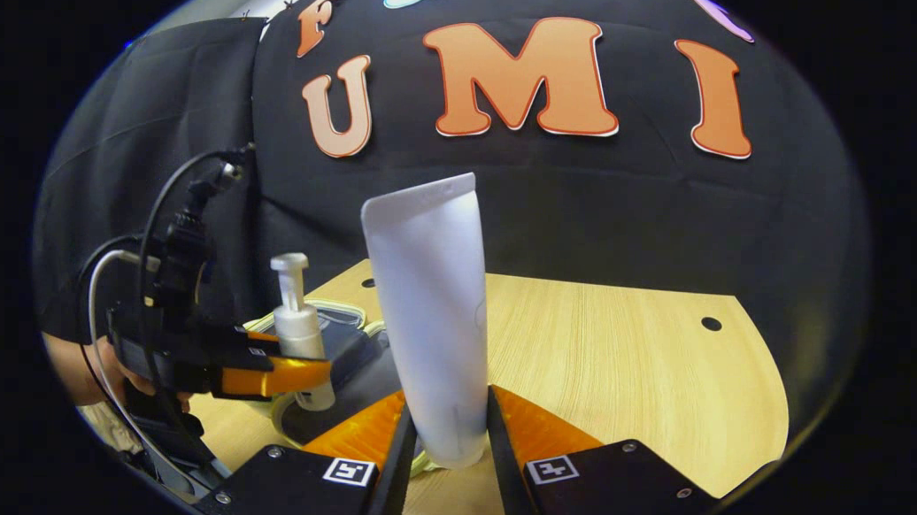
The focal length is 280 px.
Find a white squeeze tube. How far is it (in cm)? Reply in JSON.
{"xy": [433, 310], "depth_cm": 8.4}
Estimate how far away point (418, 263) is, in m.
0.079
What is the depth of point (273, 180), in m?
0.859
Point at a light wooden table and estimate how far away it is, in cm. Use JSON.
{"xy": [629, 364], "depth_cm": 37.1}
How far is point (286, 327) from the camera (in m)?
0.205
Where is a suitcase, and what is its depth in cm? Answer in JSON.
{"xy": [338, 355], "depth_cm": 39.6}
